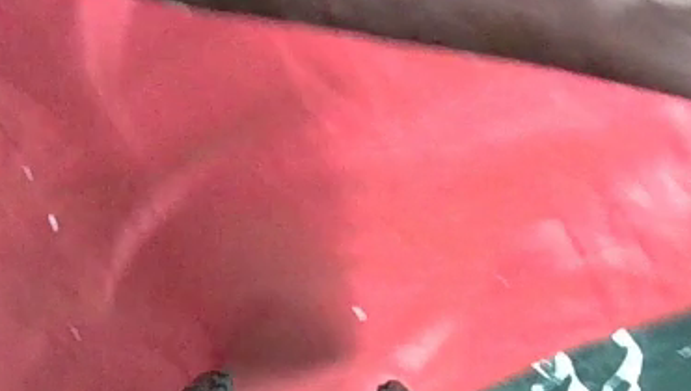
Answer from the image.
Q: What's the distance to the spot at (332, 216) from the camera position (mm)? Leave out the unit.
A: 141
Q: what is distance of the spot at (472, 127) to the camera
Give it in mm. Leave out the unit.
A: 139
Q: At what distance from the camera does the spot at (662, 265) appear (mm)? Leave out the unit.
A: 167
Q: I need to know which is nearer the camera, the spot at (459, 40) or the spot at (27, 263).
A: spot at (27, 263)
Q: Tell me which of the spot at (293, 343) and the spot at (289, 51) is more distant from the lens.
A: spot at (293, 343)
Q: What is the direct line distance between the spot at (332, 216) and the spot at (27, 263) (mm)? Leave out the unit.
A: 52
